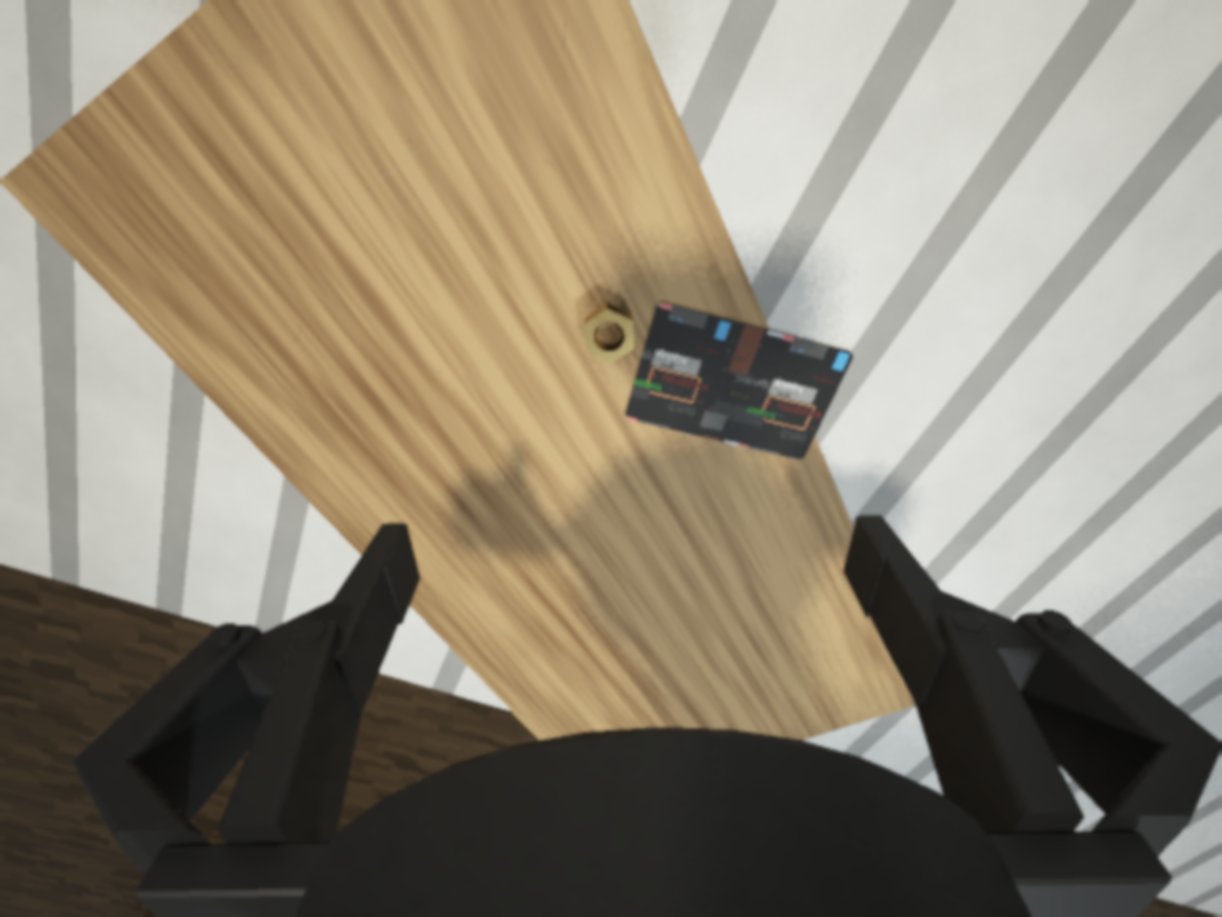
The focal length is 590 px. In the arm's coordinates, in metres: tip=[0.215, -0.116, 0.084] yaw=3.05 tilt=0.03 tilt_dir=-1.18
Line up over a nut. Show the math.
Nut: at (600, 346)
Spot straight below the gripper: (625, 354)
Offset right in the image ≈ -0.011 m
Offset up in the image ≈ 0.006 m
Image right, in the arm's axes = (cos(yaw), sin(yaw)) = (cos(3.05), sin(3.05)) = (-0.996, 0.091)
Image up, in the arm's axes = (-sin(yaw), cos(yaw)) = (-0.091, -0.996)
Move = offset right × image right + offset up × image up = -0.011 × (-0.996, 0.091) + 0.006 × (-0.091, -0.996) = (0.010, -0.007) m
New position = tip + move = (0.215, -0.116) + (0.010, -0.007) = (0.225, -0.123) m
Length of the move = √(0.010² + (-0.007)²) = 0.012 m
Lined up already (within 0.02 m)? 0.012 < 0.02, so yes
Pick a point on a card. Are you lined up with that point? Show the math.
Card: at (734, 381)
Spot straight below the gripper: (625, 354)
Offset right in the image ≈ 0.046 m
Offset up in the image ≈ -0.013 m
Image right, in the arm's axes = (cos(yaw), sin(yaw)) = (cos(3.05), sin(3.05)) = (-0.996, 0.091)
Image up, in the arm's axes = (-sin(yaw), cos(yaw)) = (-0.091, -0.996)
Move = offset right × image right + offset up × image up = 0.046 × (-0.996, 0.091) + (-0.013) × (-0.091, -0.996) = (-0.045, 0.017) m
New position = tip + move = (0.215, -0.116) + (-0.045, 0.017) = (0.170, -0.099) m
Length of the move = √((-0.045)² + 0.017²) = 0.048 m
Lined up (within 0.02 m)? 0.048 ≥ 0.02, so no
